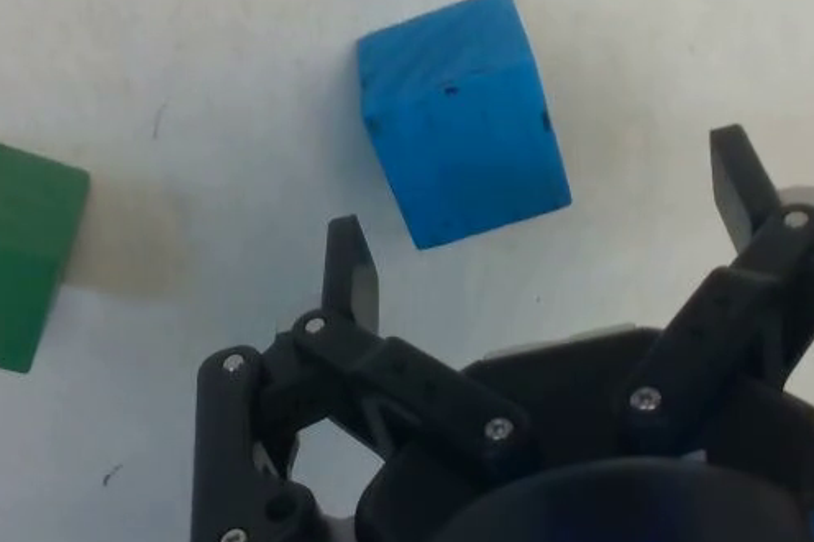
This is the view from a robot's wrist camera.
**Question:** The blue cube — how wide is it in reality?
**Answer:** 49 millimeters.

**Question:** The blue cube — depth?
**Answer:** 273 millimeters.

